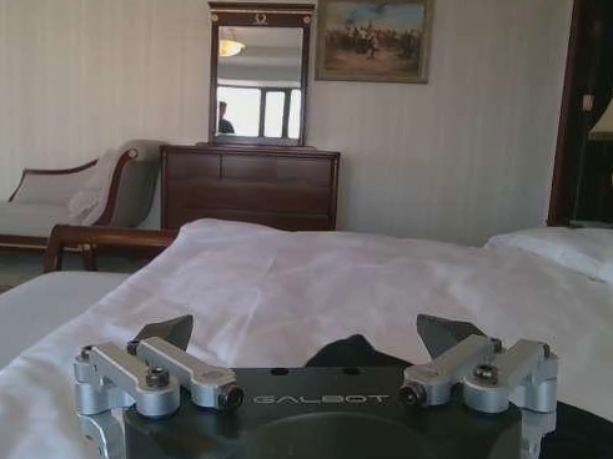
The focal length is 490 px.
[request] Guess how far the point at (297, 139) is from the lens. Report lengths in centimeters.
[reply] 348.6
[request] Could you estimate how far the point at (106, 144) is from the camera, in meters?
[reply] 3.511
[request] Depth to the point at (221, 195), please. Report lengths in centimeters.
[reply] 311.1
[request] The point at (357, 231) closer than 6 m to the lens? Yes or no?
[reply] Yes
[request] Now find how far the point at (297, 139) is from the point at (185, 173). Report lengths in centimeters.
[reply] 86.1
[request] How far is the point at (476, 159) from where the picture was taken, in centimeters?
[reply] 354.5
